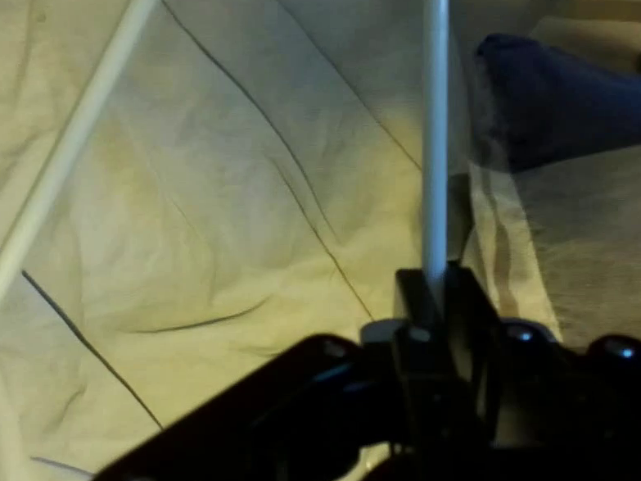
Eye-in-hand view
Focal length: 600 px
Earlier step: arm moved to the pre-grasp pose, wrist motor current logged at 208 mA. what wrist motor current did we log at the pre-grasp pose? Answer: The wrist motor current was logged at 208 mA.
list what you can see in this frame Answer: black gripper, pale rods, creased light fabric, dark blue fabric item
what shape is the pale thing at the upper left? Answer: long, thin and straight
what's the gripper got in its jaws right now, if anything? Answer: a pale, thin rod
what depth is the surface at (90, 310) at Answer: 38.3 cm
